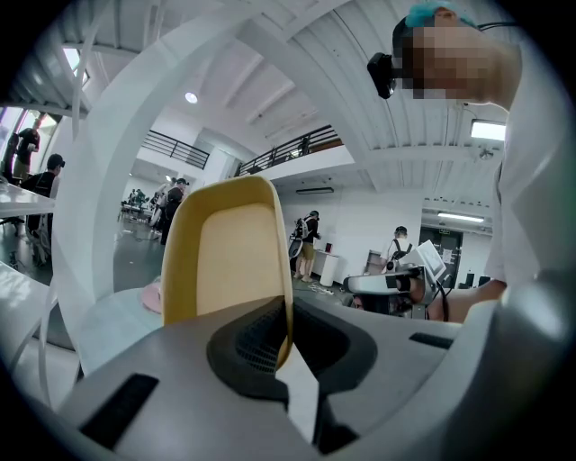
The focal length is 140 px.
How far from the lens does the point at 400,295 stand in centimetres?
18.8

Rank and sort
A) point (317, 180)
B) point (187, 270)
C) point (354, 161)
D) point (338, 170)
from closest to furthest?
point (187, 270)
point (354, 161)
point (338, 170)
point (317, 180)

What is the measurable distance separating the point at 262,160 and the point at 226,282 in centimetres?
546.4

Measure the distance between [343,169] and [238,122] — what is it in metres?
5.335

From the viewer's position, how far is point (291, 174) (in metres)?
3.187

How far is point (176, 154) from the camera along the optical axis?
3.882m

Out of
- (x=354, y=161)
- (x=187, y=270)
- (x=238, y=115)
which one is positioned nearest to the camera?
(x=187, y=270)

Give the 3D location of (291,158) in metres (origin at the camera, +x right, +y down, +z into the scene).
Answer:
(0.116, -2.105, 3.692)

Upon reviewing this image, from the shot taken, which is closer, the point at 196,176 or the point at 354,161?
the point at 354,161

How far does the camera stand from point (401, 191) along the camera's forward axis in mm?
2464

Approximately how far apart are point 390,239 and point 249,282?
3.260m

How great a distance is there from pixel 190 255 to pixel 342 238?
341.0 centimetres

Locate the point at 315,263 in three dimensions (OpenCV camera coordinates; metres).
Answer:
(0.743, 0.873, 3.484)

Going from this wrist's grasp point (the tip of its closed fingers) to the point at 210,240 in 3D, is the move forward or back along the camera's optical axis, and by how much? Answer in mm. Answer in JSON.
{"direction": "forward", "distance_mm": 43}

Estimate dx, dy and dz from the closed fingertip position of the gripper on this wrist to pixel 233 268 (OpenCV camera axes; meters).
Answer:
(-0.066, -0.012, 0.028)

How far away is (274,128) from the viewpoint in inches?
199.24

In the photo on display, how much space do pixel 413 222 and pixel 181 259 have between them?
136.64 inches

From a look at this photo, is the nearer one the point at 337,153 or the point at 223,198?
the point at 223,198

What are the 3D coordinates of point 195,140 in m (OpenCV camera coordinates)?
(-3.677, -3.640, 4.284)

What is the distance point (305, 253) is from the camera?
2864 mm

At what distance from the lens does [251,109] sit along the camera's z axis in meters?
4.299

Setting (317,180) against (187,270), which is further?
(317,180)

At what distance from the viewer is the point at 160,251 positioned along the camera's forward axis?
1984mm

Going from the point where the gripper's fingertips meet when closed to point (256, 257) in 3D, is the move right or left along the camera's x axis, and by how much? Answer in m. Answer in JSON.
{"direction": "left", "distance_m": 0.039}

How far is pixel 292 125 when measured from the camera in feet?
15.255

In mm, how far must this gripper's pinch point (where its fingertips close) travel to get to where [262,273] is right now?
41

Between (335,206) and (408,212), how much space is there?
1750 millimetres
